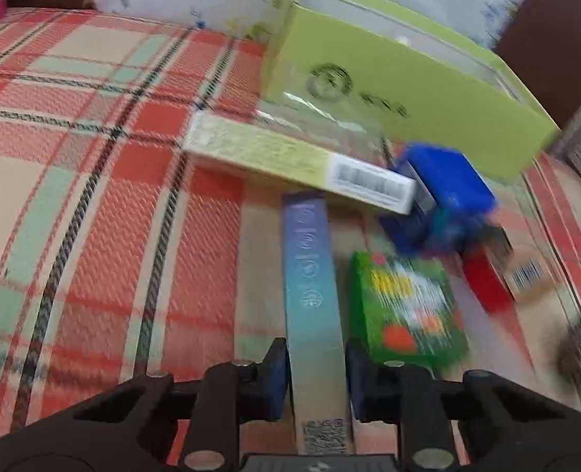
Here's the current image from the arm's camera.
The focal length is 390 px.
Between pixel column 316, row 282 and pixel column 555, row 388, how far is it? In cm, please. 21.2 centimetres
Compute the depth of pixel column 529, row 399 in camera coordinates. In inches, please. 2.9 inches
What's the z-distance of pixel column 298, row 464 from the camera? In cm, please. 5.9 centimetres
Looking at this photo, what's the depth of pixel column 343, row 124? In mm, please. 320 millimetres
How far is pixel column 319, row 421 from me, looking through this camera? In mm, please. 107 millimetres
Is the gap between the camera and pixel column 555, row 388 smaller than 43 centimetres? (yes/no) yes
